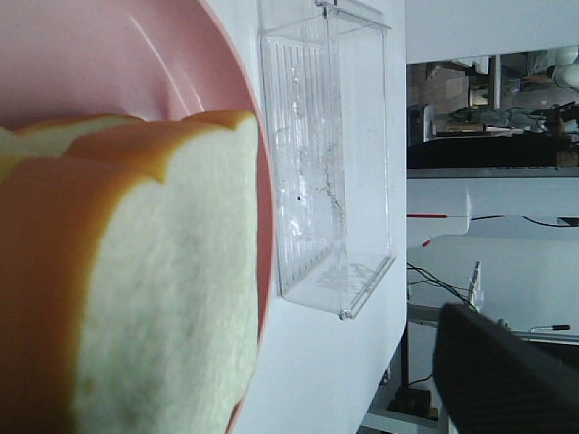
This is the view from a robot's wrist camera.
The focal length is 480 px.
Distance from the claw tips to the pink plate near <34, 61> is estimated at 11.2 cm.
